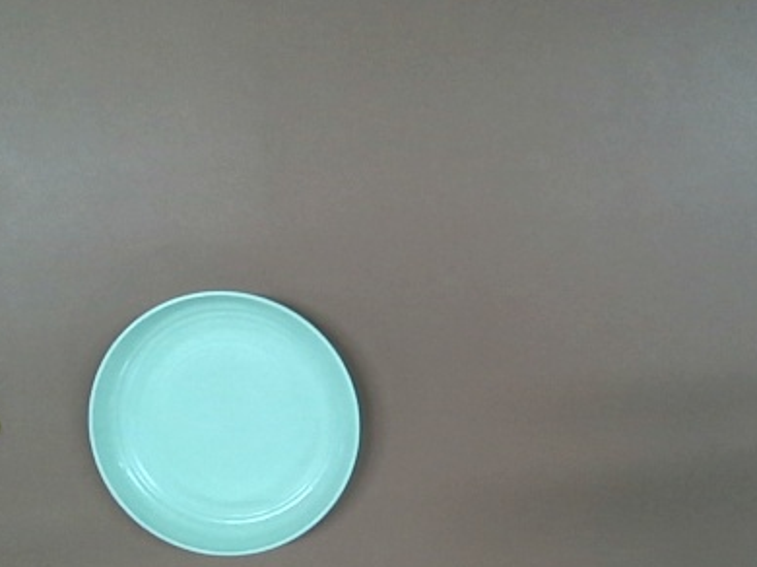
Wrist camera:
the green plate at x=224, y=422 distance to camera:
569 millimetres
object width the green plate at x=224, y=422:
200 millimetres
